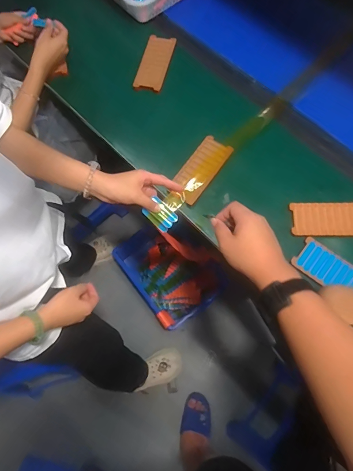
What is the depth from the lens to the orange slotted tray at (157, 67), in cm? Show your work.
Edges: (162, 37), (145, 89)
Actual span across the view ≈ 14.6 cm
Span in the image = sqrt((162 - 145)^2 + (89 - 37)^2) = 55 px
Focal length ≈ 340 px
Distance = focal length * actual span / span in the image = 340 * 14.6 / 55 = 90.3 cm
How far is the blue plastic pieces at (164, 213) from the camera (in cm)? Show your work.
Edges: (152, 197), (177, 221)
Actual span across the view ≈ 6.5 cm
Span in the image = sqrt((177 - 152)^2 + (221 - 197)^2) = 35 px
Distance = focal length * actual span / span in the image = 340 * 6.5 / 35 = 63.1 cm
